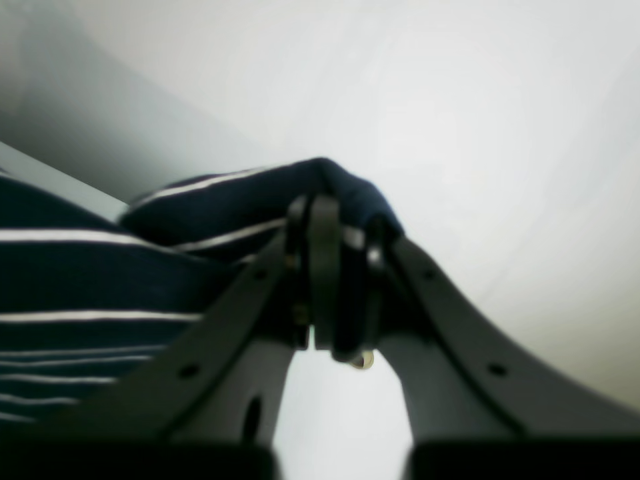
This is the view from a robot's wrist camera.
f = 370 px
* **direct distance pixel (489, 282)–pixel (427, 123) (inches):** 12.8
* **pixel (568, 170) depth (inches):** 20.4
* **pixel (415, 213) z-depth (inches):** 23.6
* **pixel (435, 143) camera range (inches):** 20.8
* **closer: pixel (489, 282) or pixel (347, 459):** pixel (347, 459)
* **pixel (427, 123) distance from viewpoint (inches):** 20.3
